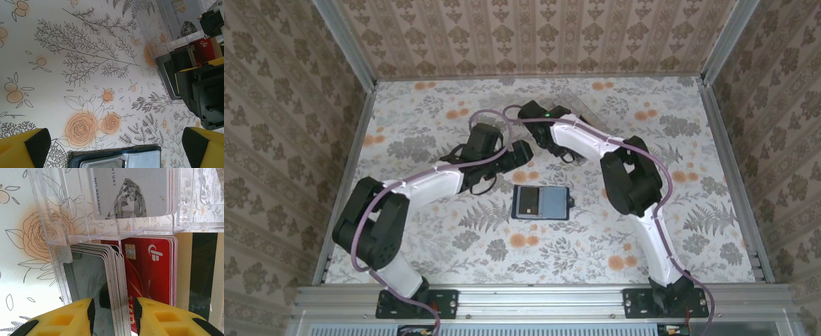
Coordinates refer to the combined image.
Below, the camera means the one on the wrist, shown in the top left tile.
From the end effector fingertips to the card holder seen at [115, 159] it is 9.9 cm.
